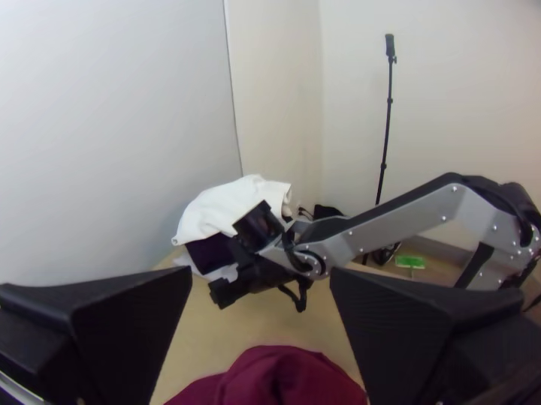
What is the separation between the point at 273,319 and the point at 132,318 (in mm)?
512

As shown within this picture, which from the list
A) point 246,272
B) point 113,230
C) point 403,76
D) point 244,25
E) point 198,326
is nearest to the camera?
point 246,272

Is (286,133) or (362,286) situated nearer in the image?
(362,286)

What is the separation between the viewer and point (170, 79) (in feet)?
2.27

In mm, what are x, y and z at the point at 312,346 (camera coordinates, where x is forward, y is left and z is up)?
(455, -87, -287)

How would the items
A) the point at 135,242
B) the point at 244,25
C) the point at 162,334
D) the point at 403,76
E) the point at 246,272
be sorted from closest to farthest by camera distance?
the point at 162,334, the point at 246,272, the point at 135,242, the point at 244,25, the point at 403,76

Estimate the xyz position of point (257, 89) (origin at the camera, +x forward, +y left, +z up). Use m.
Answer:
(1.065, 0.054, 0.498)

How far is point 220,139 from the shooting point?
956mm

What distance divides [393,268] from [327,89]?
1.35m

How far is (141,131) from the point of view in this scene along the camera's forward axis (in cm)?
65.9

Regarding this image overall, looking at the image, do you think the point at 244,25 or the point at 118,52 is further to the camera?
the point at 244,25

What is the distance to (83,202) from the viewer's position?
546mm

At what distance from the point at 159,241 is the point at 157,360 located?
809mm

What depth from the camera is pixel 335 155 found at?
73.83 inches

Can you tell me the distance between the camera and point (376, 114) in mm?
1572

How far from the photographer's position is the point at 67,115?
452mm

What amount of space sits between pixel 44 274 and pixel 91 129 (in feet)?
1.32

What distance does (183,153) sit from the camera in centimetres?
81.8

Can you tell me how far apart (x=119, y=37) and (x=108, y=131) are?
26.3 centimetres

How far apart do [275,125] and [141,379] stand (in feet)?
4.20

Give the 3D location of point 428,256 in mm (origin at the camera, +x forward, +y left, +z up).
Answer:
(1725, -1240, -417)

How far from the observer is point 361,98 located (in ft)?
5.18
